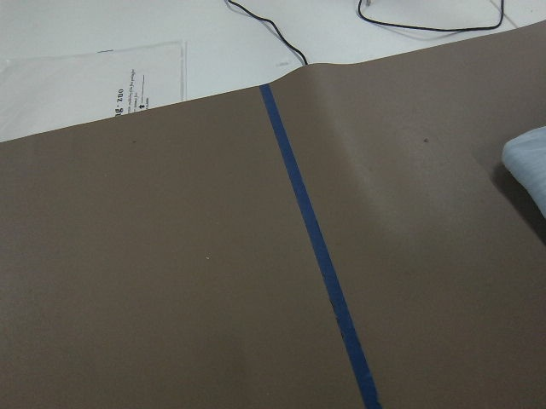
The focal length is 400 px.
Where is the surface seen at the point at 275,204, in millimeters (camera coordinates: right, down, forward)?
(1, -2, 327)

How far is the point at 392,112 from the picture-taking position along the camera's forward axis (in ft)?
1.221

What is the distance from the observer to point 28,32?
0.654 m

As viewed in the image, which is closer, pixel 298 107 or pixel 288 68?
pixel 298 107

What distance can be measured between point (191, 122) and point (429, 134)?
0.221m

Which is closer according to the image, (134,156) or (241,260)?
(241,260)

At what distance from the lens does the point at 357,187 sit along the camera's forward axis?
1.082ft

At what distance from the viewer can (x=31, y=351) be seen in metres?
0.277

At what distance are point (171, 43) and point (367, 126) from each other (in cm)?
39.1

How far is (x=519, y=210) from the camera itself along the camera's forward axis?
0.309 m

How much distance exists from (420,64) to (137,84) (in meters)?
0.380

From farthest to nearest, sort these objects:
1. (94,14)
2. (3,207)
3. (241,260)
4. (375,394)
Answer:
1. (94,14)
2. (3,207)
3. (241,260)
4. (375,394)

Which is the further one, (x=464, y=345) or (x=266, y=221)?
(x=266, y=221)

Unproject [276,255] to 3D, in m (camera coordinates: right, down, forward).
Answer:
(0.003, 0.037, 0.303)

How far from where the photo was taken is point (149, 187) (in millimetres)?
345

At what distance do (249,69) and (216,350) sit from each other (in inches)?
16.66

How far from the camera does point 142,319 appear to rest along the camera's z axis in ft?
0.931

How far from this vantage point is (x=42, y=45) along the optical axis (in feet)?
2.071

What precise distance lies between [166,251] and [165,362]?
83 mm

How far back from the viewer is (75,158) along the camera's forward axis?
1.209ft

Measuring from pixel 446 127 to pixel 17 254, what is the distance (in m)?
0.381

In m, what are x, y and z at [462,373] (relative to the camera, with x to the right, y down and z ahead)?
(0.120, 0.106, 0.250)

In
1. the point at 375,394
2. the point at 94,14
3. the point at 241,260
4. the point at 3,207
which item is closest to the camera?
the point at 375,394
